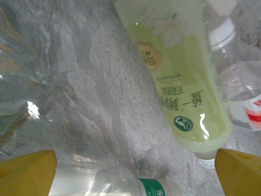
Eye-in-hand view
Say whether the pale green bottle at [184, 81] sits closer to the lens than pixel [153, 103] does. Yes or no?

Yes.

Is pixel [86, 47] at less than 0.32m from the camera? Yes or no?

Yes.

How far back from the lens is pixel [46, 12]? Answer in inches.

Roughly 5.1in.

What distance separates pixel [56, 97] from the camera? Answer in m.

Roughly 0.148m.

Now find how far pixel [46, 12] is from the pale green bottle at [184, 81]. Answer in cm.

Roughly 12.4cm.

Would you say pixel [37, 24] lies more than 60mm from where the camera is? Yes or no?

Yes.

